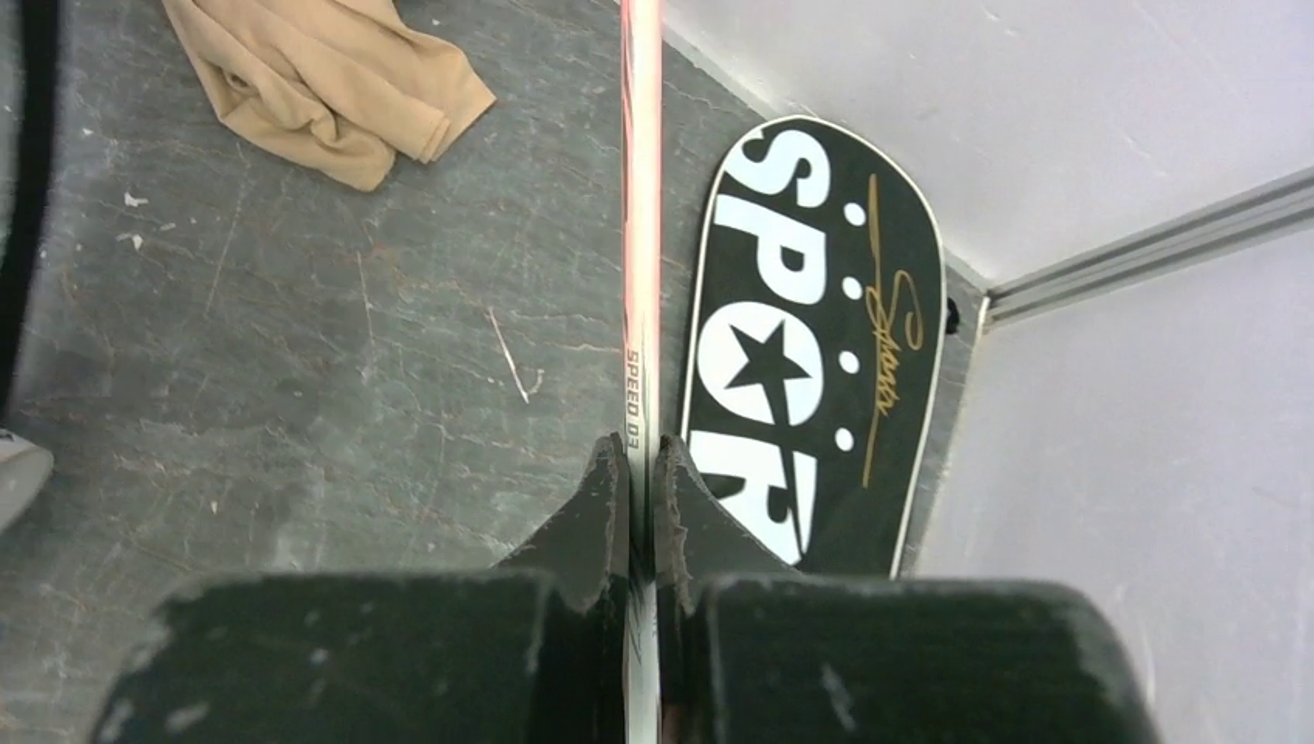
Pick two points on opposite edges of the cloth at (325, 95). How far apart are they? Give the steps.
True size ≈ 17.5 cm
Edges: (206, 95), (491, 95)
Size in pixels = 491 - 206 = 285 px
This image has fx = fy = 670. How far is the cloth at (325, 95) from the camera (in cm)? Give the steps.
Depth = focal length × true size / size in pixels = 670 × 17.5 / 285 = 41.1 cm
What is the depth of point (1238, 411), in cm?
43.9
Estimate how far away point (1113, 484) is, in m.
0.49
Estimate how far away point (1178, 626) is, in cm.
40.2
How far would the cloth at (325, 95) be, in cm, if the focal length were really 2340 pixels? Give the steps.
Depth = focal length × true size / size in pixels = 2340 × 17.5 / 285 = 143.7 cm
